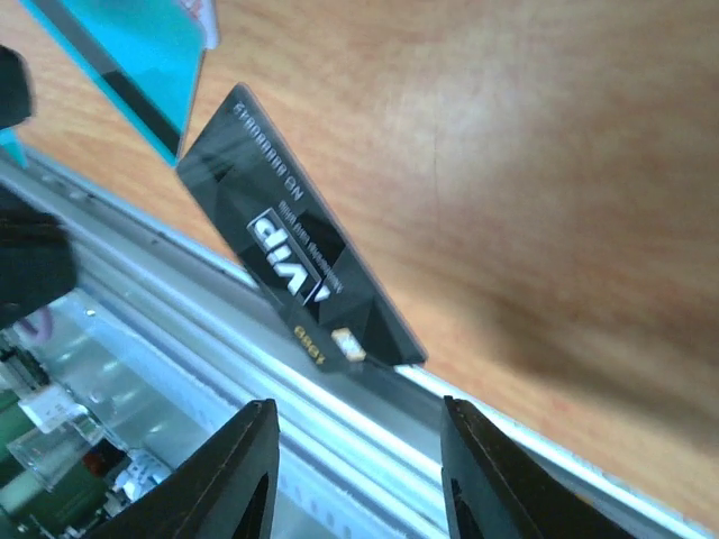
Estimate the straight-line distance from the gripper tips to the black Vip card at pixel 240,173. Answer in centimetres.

7.2 cm.

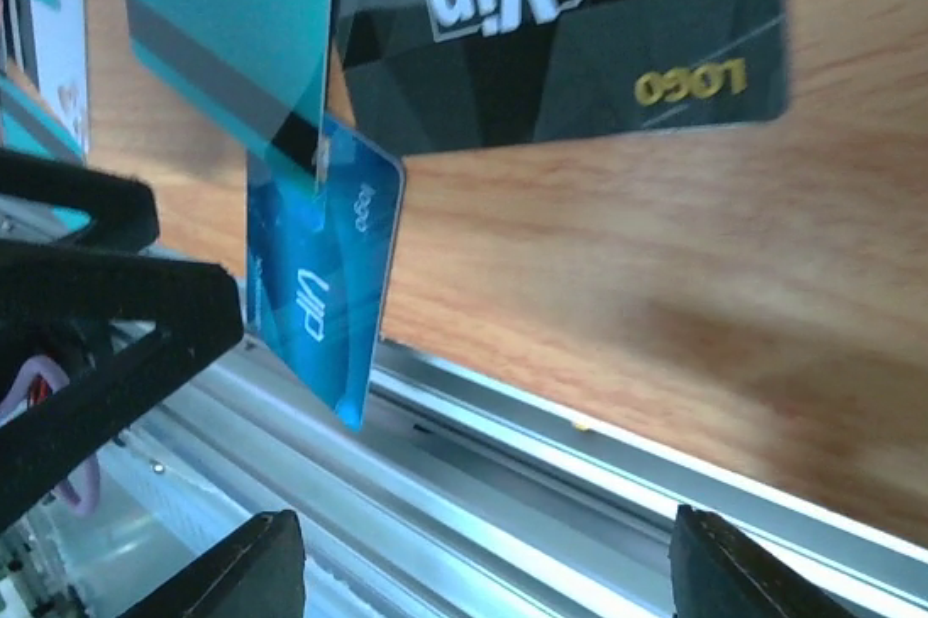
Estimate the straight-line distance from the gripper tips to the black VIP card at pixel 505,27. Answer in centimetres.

7.9 cm.

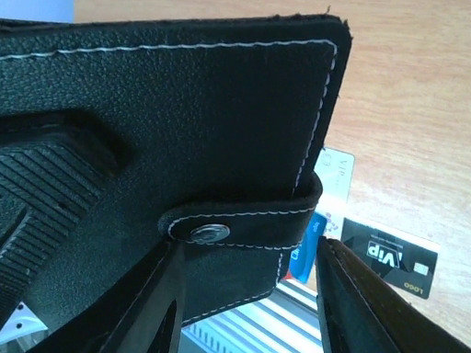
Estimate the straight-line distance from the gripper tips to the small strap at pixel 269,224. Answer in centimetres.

1.4 cm.

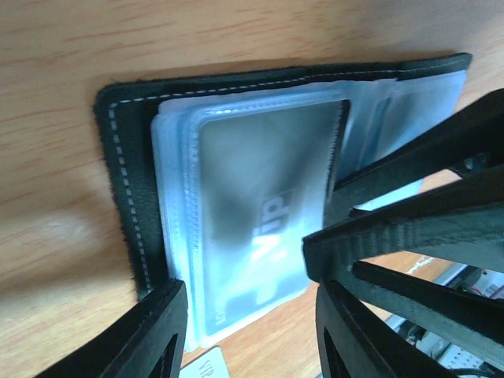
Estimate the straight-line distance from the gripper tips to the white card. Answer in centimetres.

8.2 cm.

